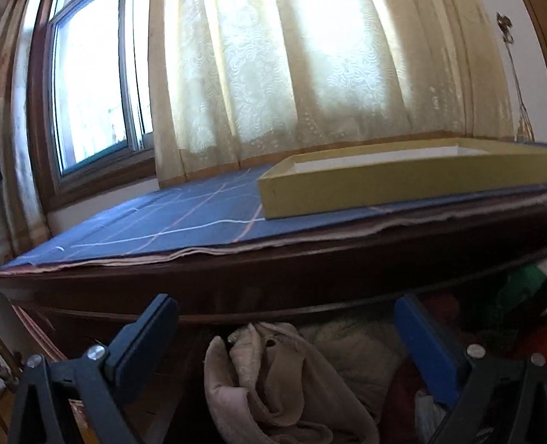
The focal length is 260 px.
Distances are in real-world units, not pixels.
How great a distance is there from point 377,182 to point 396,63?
0.612 m

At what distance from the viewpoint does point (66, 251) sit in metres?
0.226

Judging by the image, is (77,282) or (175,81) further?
(175,81)

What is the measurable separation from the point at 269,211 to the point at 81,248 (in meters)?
0.214

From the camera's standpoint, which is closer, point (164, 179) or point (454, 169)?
point (454, 169)

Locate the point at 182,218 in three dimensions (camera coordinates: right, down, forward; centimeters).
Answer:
(-9.7, -0.4, 26.5)

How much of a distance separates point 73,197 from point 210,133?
2.374 ft

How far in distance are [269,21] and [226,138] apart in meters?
0.360

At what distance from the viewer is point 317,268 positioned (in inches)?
5.70

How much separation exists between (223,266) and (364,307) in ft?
0.313

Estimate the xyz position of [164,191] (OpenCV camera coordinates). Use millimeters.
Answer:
(-284, -80, 637)

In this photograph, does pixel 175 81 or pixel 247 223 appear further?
pixel 175 81

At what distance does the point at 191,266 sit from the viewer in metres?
0.153

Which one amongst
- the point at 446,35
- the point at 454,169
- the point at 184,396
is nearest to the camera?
the point at 184,396

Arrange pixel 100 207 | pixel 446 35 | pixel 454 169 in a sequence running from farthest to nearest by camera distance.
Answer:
pixel 100 207, pixel 446 35, pixel 454 169

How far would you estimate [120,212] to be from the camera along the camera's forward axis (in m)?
0.446

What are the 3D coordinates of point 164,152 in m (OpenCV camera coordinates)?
(-0.331, -0.209, 0.724)

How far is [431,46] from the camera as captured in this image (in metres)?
0.507

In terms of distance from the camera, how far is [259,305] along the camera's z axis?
0.539ft

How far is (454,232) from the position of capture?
0.417ft

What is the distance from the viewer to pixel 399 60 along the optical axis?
0.548 metres

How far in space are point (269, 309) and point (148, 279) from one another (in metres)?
0.084

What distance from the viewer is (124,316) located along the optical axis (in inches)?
7.36
